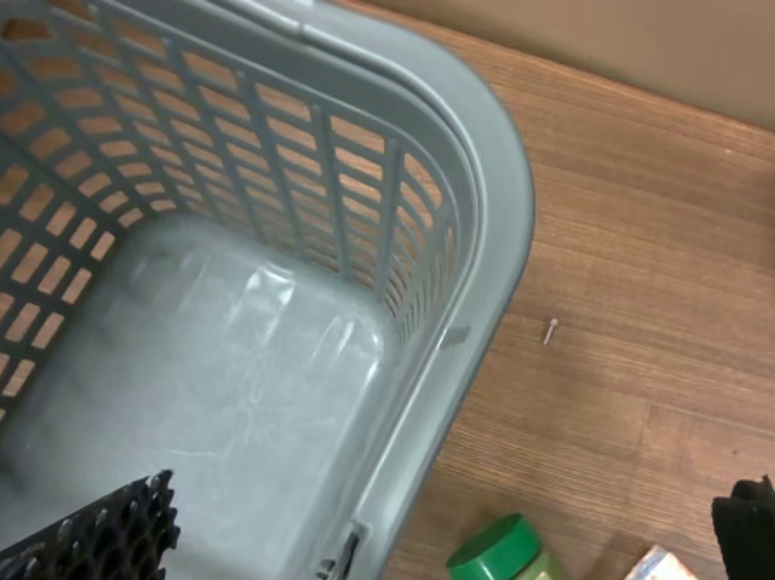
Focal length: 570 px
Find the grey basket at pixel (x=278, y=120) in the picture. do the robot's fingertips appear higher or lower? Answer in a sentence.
The robot's fingertips are lower in the picture.
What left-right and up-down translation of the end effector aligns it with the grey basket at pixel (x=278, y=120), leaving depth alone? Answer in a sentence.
You point straight at the grey basket at pixel (x=278, y=120) after moving 7.7 centimetres to the left and 3.8 centimetres up.
